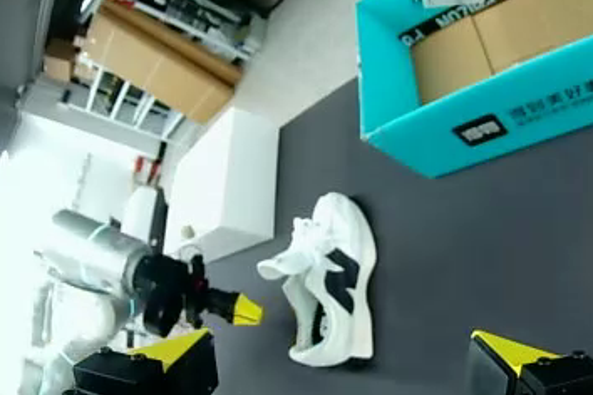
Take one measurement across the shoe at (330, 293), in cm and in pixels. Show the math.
Real span ≈ 22.9 cm
Edge pixels: (304, 220), (354, 357)
Apparent span = √((354 - 304)² + (357 - 220)²) = 146 px
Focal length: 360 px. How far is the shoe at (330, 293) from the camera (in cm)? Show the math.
Depth = focal length × real span / apparent span = 360 × 22.9 / 146 = 56.5 cm
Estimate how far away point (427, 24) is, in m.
0.559
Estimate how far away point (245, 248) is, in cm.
86.6
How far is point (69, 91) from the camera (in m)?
3.924
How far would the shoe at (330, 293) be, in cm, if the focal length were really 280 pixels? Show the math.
Depth = focal length × real span / apparent span = 280 × 22.9 / 146 = 43.9 cm
